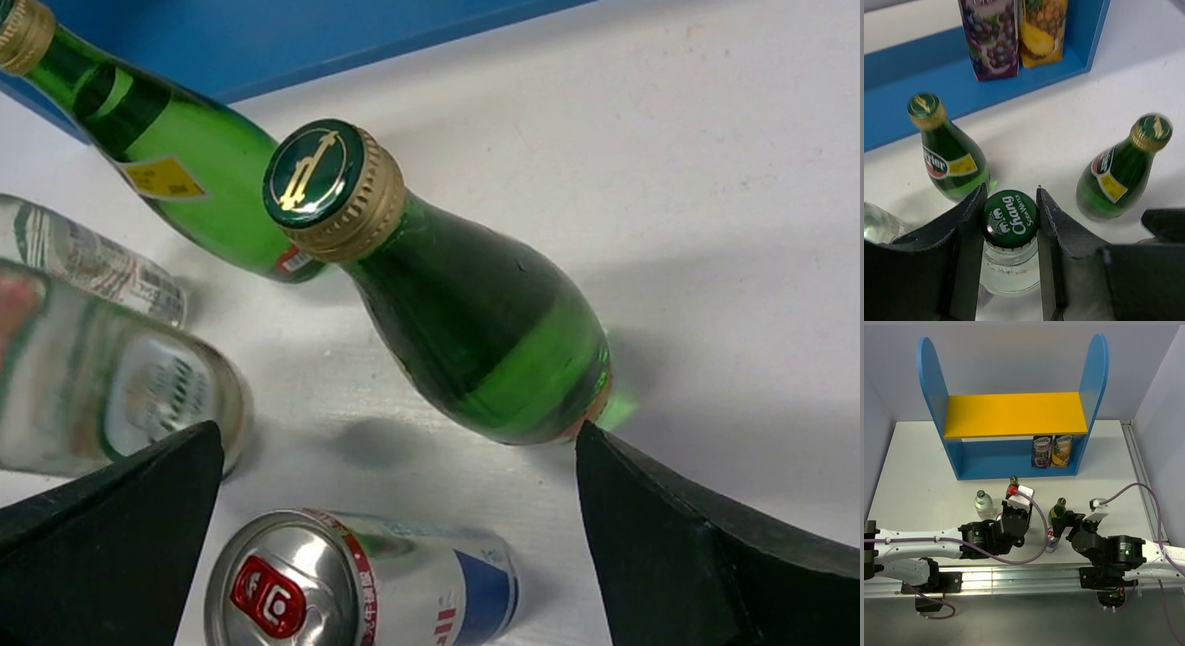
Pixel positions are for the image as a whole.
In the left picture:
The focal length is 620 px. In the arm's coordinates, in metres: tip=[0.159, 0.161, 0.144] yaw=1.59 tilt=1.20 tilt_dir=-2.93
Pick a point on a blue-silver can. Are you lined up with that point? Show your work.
Blue-silver can: pixel (359, 598)
Where the gripper would land if lowered vertically: (554, 488)
Gap right in the picture ≈ -0.017 m
Gap up in the picture ≈ -0.038 m
Picture right, in the arm's axes = (cos(yaw), sin(yaw)) = (cos(1.59), sin(1.59)) = (-0.019, 1.000)
Picture up, in the arm's axes = (-sin(yaw), cos(yaw)) = (-1.000, -0.019)
Move = gap right × picture right + gap up × picture up = -0.017 × (-0.019, 1.000) + (-0.038) × (-1.000, -0.019) = (0.038, -0.016) m
Goal = tip + move = (0.159, 0.161) + (0.038, -0.016) = (0.197, 0.145) m
Distance to move = √(0.038² + (-0.016)²) = 0.041 m
Lined up (within 0.02 m)? 0.041 ≥ 0.02, so no
